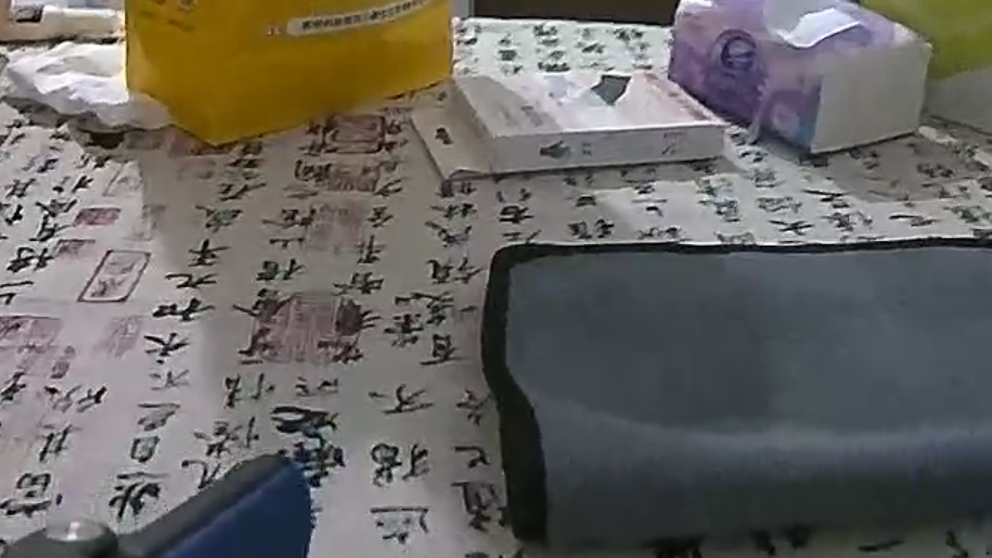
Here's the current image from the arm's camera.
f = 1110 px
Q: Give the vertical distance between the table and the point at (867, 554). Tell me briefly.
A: Its height is 0.000 meters.
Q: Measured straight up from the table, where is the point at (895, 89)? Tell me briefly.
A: Its height is 0.029 meters.
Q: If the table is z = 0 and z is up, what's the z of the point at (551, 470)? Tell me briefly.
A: Its height is 0.028 meters.
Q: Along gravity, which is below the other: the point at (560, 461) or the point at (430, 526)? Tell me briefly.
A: It's the point at (430, 526).
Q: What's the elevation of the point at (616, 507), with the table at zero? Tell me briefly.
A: It's 0.018 meters up.
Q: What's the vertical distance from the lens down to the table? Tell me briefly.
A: It's 0.237 meters up.
